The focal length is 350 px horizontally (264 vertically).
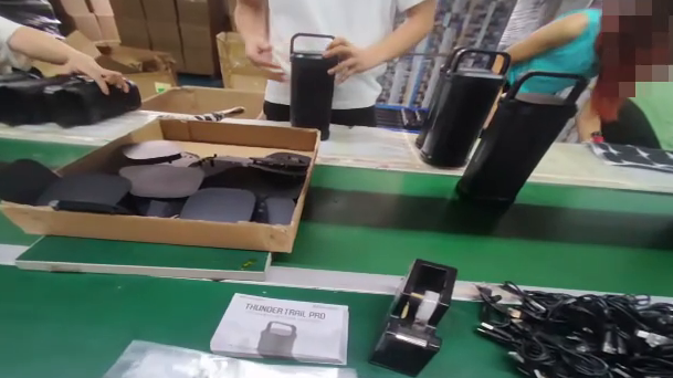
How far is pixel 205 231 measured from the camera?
1.310ft

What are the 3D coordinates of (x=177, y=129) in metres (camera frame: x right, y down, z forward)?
(-0.339, -0.161, 0.782)

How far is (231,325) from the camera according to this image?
309mm

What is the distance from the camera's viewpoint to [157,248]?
417mm

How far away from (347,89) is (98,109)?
613mm

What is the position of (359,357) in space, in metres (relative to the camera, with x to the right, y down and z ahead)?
(0.023, 0.221, 0.309)

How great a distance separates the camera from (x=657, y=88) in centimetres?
145.6

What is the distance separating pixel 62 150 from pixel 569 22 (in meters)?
1.38

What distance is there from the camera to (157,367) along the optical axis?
27.4 cm

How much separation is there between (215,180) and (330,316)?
0.30 metres

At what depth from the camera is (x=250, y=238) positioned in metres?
0.41

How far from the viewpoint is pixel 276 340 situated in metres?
0.30

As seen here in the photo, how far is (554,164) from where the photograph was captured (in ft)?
3.04

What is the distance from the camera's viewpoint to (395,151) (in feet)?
2.91

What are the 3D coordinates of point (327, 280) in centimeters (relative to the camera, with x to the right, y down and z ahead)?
(-1.2, 15.2, 41.3)

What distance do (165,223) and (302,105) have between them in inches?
23.46

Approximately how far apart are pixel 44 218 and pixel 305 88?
0.64 meters
